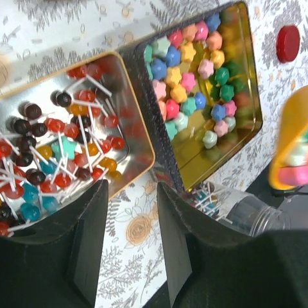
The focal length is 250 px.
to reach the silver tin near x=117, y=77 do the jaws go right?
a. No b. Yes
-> a.
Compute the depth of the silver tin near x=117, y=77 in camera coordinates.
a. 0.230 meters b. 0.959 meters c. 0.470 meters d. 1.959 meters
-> a.
